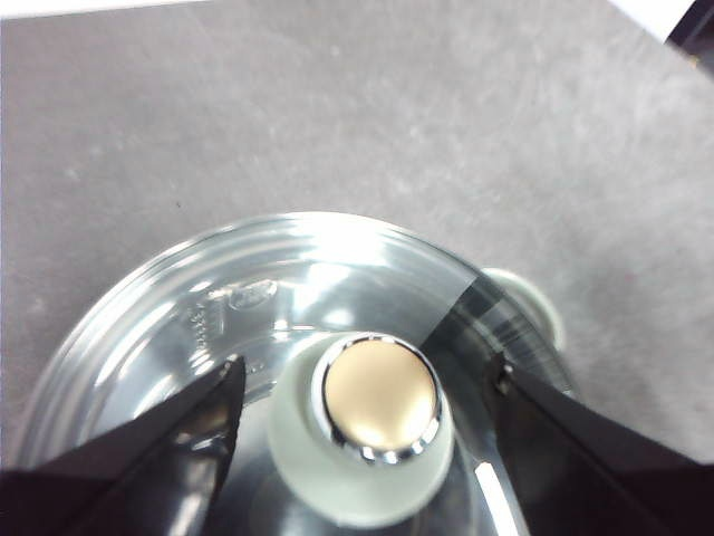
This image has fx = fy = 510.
| the point at (283,166) depth estimate | 0.478 metres |
| camera range to the point at (527,94) | 0.640 metres |
| d(the point at (214,223), the point at (283,166)) | 0.094 metres |
| the point at (98,70) observed depth | 0.492 metres |
| the point at (214,223) z-depth | 0.423 metres |
| the point at (309,86) depth estimate | 0.553 metres |
| estimated depth of the point at (447,179) | 0.522 metres |
